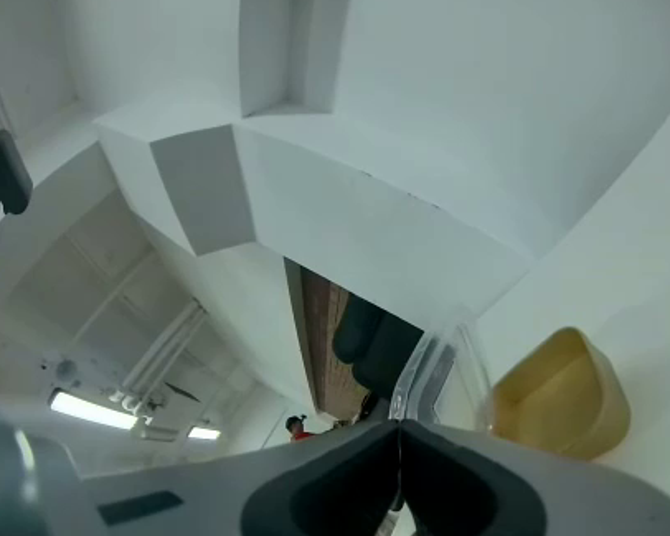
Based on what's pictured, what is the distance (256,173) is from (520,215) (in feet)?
2.076

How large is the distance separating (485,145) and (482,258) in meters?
0.248

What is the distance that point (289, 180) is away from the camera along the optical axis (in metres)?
0.585

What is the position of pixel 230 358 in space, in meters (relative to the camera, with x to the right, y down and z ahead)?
(-1.878, 1.524, 4.190)

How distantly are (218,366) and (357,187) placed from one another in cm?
440.8

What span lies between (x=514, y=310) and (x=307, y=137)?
540 millimetres

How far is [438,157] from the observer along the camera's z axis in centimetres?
52.2

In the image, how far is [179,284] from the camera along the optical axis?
8.685 feet

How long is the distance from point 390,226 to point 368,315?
0.524 meters

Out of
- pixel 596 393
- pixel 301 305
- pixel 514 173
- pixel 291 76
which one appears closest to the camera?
pixel 596 393

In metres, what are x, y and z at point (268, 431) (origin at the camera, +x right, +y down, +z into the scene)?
(-1.526, 3.284, 4.580)

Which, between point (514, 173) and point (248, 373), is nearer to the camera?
point (514, 173)

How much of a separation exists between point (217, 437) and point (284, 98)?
5920 millimetres

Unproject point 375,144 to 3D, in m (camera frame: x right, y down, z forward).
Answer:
(0.079, -0.275, 0.526)

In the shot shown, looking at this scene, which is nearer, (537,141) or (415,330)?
(537,141)

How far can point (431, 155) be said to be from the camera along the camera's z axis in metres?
0.521

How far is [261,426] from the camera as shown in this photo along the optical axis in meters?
4.651

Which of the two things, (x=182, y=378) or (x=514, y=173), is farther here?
(x=182, y=378)

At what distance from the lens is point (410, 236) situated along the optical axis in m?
0.492

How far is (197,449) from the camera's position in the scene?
406.8cm

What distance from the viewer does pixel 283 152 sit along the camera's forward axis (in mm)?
540

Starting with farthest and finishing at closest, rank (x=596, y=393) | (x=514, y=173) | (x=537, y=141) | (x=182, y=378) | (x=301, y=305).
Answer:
(x=182, y=378), (x=301, y=305), (x=514, y=173), (x=537, y=141), (x=596, y=393)

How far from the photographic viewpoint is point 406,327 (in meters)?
0.857
